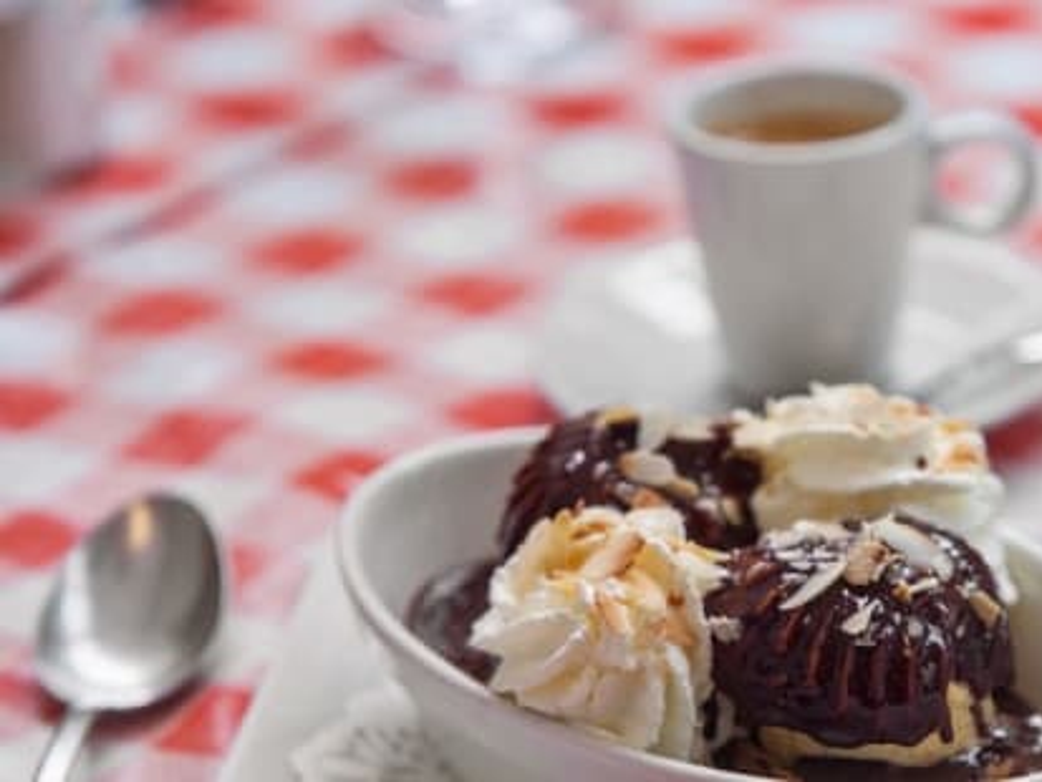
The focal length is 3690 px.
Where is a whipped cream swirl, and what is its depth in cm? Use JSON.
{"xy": [866, 460], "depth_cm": 66.2}
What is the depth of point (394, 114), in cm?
97.8
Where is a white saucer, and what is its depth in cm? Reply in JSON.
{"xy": [684, 361], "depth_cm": 84.4}
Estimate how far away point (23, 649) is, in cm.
73.4
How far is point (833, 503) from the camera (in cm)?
66.2
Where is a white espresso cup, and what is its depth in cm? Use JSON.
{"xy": [821, 210], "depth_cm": 80.4}
